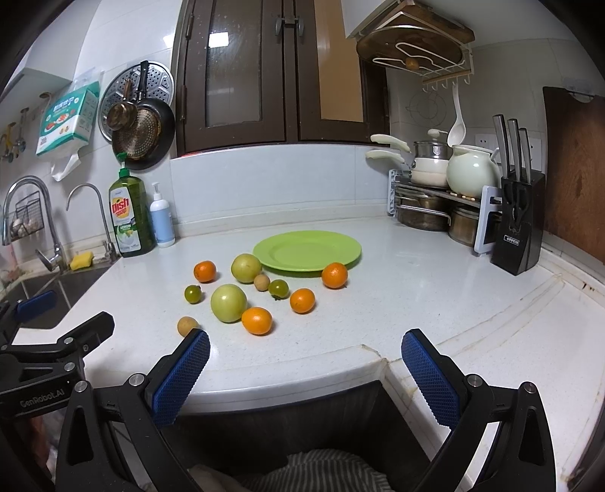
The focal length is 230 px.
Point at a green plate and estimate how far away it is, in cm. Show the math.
Location: (299, 250)
Opposite edges: (253, 251), (361, 251)
Size in pixels = 361 - 253 = 108 px
Physical size ≈ 21.7 cm
Depth = focal length × physical size / size in pixels = 230 × 21.7 / 108 = 46.2 cm
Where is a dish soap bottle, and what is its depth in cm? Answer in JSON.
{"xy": [135, 240], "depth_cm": 51.2}
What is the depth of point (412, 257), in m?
0.46
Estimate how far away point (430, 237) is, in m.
0.58
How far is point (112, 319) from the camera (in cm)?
12.1
